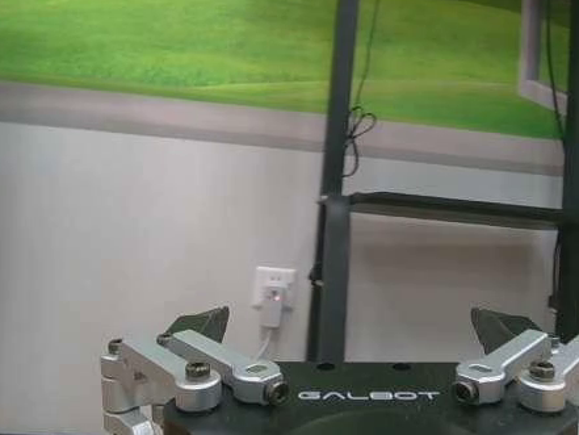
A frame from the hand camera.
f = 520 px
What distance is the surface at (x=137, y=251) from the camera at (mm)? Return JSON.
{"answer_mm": 1081}
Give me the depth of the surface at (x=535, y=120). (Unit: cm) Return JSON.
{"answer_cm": 112.6}
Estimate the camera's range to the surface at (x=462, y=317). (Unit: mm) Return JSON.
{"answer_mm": 1102}
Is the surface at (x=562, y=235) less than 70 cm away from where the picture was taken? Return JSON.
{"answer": false}
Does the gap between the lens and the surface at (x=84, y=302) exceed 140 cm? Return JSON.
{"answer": false}
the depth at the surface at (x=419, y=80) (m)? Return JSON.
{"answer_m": 1.117}
